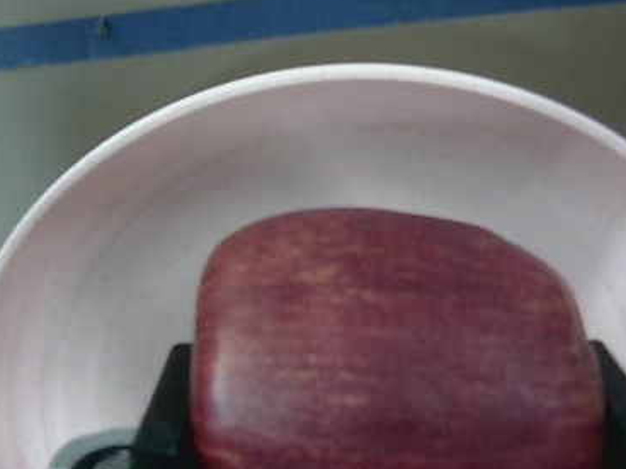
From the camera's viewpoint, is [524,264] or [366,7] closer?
[524,264]

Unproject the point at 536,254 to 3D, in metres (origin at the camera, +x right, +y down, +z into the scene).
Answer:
(0.054, 0.005, 0.191)

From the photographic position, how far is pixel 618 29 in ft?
0.577

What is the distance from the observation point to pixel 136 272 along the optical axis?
7.70 inches

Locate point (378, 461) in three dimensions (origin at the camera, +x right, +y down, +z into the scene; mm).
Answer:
(9, 32, 113)

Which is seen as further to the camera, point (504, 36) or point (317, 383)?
point (504, 36)

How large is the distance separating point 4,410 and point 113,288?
40 millimetres

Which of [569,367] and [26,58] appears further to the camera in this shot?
[26,58]

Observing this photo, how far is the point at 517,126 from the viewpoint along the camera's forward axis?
0.163 meters

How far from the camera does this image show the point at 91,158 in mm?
165

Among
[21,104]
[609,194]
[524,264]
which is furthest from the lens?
[21,104]

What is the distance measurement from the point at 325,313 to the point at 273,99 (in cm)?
5.9

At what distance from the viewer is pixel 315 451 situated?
11.3cm

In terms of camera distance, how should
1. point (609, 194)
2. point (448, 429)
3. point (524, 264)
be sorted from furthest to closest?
point (609, 194)
point (524, 264)
point (448, 429)

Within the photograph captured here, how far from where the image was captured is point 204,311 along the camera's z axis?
0.430 feet

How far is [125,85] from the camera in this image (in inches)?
7.42

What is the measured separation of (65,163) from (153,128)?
45 mm

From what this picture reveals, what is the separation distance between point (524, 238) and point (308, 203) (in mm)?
52

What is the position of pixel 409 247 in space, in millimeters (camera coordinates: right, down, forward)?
(16, 2, 129)

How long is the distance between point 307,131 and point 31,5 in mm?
71

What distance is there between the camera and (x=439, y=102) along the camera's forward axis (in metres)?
0.162

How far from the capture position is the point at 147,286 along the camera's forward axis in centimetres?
19.9
